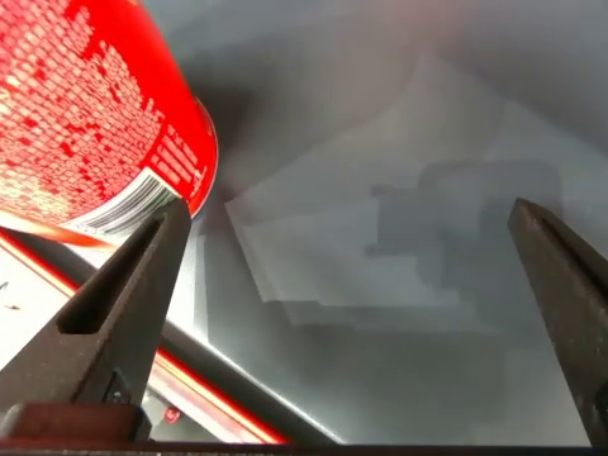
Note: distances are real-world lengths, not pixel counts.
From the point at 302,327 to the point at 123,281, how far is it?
6.3cm

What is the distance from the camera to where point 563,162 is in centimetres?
15.3

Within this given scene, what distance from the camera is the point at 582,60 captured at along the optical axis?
162mm

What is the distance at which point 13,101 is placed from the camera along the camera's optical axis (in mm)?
77

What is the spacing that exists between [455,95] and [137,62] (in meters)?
0.116

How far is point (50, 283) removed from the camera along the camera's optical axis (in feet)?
0.500

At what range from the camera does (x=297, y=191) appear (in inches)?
5.93

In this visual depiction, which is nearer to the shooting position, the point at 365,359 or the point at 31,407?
the point at 31,407

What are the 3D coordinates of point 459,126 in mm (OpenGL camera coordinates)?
(59, 39, -156)

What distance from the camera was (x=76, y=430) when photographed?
62 mm

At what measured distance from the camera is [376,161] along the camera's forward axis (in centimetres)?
15.3

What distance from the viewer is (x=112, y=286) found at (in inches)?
3.68

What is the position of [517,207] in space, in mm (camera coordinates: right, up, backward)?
(64, 6, -123)

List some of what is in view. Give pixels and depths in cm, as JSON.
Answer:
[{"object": "red can", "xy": [50, 114], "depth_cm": 8.4}]

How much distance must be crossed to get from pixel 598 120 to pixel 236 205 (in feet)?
0.463

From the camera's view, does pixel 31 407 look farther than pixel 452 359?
No

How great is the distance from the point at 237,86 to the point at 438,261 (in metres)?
0.099

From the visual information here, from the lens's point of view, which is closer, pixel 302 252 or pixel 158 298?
pixel 158 298
